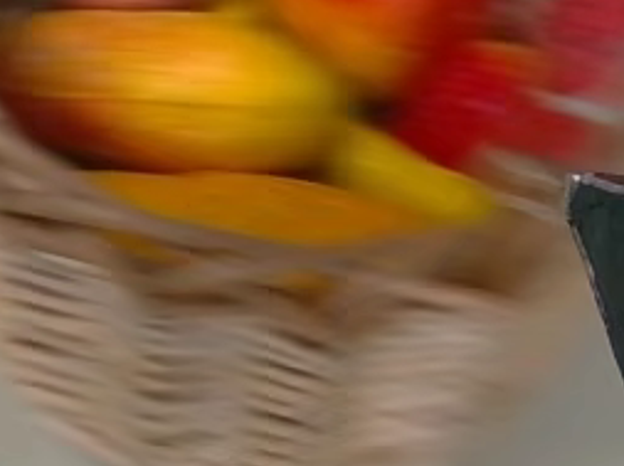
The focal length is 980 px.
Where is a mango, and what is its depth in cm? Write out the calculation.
Pixel: (159, 92)
Opposite edges: (159, 171), (163, 13)
Size in the image = √((163 − 159)² + (171 − 13)²) = 158 px
Physical size ≈ 4.0 cm
Distance = focal length × physical size ÷ size in the image = 980 × 4.0 ÷ 158 = 24.8 cm
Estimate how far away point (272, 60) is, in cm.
24.0
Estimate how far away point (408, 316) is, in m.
0.169
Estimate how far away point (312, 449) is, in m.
0.213
